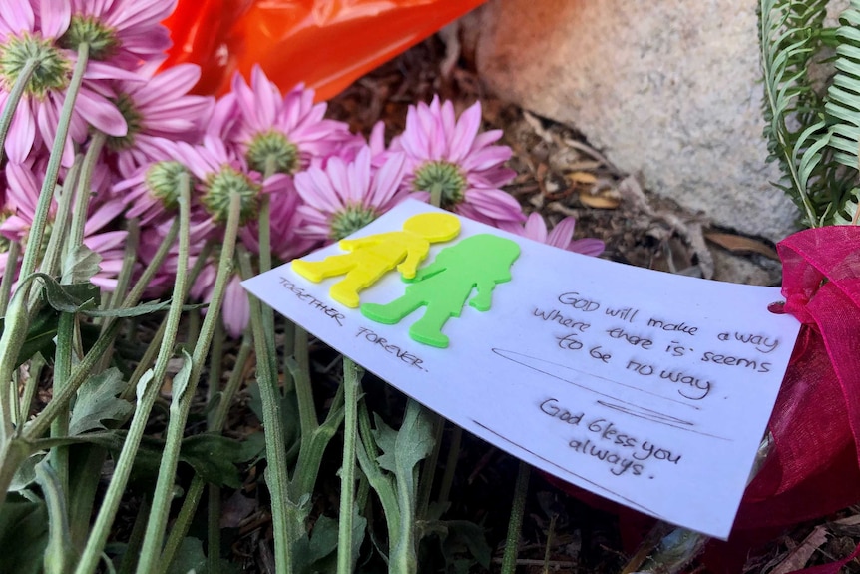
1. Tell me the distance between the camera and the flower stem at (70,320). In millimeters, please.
255 millimeters
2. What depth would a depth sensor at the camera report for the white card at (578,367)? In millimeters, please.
250 millimeters
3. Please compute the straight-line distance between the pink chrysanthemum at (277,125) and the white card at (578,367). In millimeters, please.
156 millimeters
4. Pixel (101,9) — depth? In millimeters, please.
304 millimeters
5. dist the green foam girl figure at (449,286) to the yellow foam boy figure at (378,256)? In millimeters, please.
22 millimeters
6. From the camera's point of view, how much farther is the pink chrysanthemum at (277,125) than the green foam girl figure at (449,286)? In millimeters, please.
78 millimeters
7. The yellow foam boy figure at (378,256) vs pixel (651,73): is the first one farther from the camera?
no
